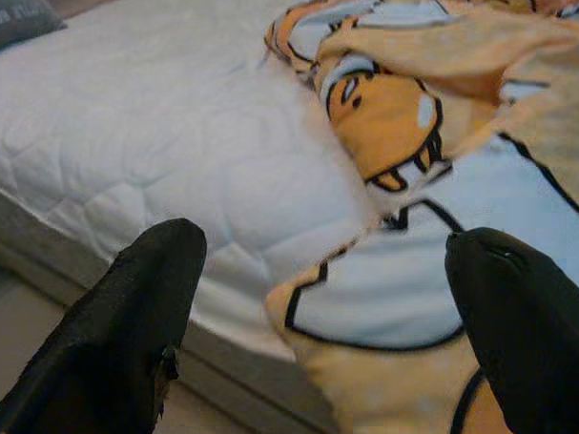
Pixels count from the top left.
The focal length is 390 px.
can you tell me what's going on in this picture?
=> two black gripper fingers are open over the edge of a bed with a white quilted surface and a rumpled orange and white cartoon-print blanket.
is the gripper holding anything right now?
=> no, nothing
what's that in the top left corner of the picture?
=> it's part of a dark grey fabric item, maybe a pillow or cushion.
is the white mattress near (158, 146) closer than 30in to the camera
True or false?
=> True
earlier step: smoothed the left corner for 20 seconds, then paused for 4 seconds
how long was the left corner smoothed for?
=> 20 seconds
